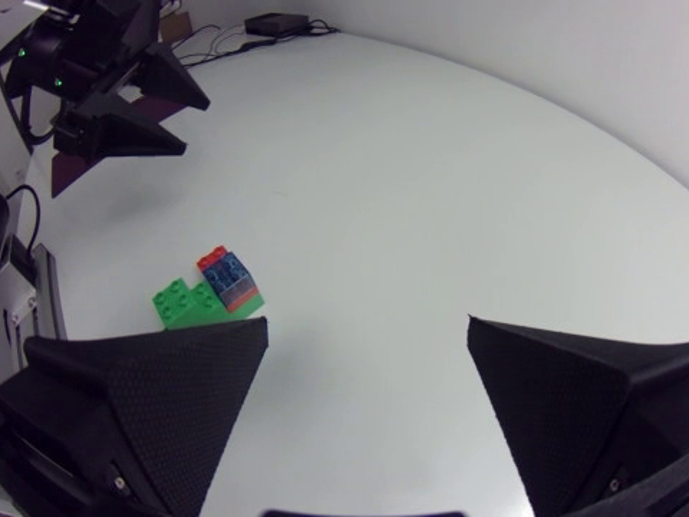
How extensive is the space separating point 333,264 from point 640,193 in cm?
48.4

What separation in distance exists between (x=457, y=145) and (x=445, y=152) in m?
0.028

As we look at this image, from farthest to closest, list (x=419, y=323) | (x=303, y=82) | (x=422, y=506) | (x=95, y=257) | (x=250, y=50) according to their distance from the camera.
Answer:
(x=250, y=50) → (x=303, y=82) → (x=95, y=257) → (x=419, y=323) → (x=422, y=506)

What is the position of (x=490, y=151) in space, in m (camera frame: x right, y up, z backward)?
(0.201, 0.148, -0.405)

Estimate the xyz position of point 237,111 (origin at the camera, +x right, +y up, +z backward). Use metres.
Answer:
(-0.196, 0.259, -0.522)

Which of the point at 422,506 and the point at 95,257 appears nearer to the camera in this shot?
the point at 422,506

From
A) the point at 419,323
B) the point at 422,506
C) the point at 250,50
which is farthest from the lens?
the point at 250,50

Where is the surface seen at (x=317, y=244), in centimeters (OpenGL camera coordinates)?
(-2.6, 1.3, -32.3)

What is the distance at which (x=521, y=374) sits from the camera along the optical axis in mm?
71

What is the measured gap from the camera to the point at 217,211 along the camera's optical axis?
36.3cm

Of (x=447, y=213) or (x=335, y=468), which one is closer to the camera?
(x=335, y=468)

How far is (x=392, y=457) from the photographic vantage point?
0.661 feet

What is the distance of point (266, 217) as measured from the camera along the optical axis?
1.152 ft

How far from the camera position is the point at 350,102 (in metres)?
0.505

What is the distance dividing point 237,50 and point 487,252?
86.6 cm

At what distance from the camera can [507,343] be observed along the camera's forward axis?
7.9cm

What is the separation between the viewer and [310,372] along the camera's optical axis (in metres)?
0.246

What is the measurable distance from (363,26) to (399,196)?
709 mm

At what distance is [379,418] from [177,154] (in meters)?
0.251

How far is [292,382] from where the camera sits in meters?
0.242

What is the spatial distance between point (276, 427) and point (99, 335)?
218 mm

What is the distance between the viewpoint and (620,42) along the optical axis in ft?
1.058

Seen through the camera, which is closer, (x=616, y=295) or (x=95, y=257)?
(x=616, y=295)
